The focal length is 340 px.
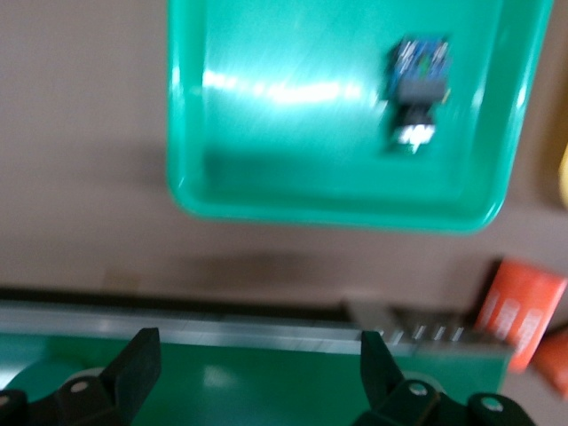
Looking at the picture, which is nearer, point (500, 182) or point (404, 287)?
point (500, 182)

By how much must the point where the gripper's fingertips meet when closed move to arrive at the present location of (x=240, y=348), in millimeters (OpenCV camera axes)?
(-20, 29, 64)

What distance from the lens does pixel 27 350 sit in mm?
221

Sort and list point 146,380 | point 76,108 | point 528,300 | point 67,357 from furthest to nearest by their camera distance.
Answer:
point 528,300 → point 76,108 → point 67,357 → point 146,380

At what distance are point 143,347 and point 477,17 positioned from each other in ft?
0.995

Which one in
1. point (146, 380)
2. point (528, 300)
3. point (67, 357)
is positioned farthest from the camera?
point (528, 300)

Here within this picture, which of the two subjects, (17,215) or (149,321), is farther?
(17,215)

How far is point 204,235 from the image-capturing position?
28.0 cm

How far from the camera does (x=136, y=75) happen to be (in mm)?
248

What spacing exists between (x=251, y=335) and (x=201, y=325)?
0.036m

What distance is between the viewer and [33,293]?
0.936ft

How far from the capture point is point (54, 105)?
0.819 feet

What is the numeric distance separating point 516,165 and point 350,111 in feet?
0.483

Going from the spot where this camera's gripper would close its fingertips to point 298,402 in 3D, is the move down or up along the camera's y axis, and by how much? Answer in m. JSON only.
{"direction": "down", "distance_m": 0.074}

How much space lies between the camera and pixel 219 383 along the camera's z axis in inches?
9.23

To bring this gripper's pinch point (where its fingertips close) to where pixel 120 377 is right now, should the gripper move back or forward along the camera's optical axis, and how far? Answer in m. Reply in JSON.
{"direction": "back", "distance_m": 0.050}

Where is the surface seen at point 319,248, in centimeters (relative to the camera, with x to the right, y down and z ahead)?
(2.8, 2.9, 28.9)

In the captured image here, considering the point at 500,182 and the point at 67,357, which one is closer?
the point at 67,357

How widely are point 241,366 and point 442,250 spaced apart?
0.191 meters

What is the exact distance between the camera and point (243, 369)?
23.2 centimetres

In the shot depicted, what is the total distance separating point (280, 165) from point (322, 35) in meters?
0.100

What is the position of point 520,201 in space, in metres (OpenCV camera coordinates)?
(0.198, -0.011, 0.288)

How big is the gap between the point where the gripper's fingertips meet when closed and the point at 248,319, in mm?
94

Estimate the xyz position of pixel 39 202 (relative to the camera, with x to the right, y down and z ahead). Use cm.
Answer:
(-19.4, -0.9, 26.7)

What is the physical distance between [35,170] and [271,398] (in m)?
0.245

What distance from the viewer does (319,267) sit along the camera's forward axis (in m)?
0.293

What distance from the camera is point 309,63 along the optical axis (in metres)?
0.253
